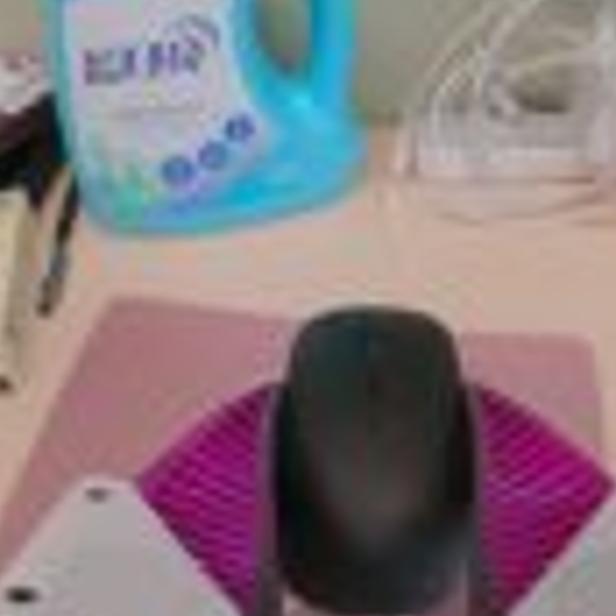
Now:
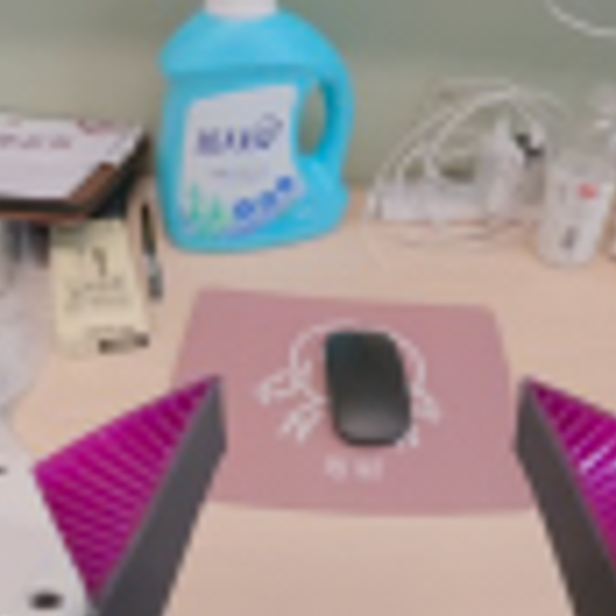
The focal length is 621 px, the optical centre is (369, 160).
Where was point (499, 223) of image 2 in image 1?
[611, 181]
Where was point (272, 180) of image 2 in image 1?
[216, 122]
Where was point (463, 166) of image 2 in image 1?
[550, 89]
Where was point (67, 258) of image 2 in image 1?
out of view
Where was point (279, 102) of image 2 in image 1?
out of view
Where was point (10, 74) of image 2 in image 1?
out of view
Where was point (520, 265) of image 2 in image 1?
out of view
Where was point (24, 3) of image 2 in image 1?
out of view
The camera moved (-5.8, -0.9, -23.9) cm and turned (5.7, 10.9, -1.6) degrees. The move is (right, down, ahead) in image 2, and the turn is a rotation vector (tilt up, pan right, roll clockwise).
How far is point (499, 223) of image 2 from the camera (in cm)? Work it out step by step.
Match in image 1: (611, 181)
Lens distortion: too large to triangulate
Depth ≈ 64.7 cm
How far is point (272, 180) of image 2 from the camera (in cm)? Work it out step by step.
Match in image 1: (216, 122)
Lens distortion: small
With the camera's turn undone = (216, 122) rotated by (-5.7, -10.9, 1.6) degrees = (83, 177)
Disparity in x = 83 - 272 = -189 px
Pixels from centre = 83 - 369 = -286 px
Depth = (focal length * move right - pixels from centre * move ahead) / disparity = (621 * (-5.8) - (-286) * (-23.9)) / (-189) = (-3601.8 - 6835.4) / (-189) = -10437.2 / (-189) = 55.2 cm
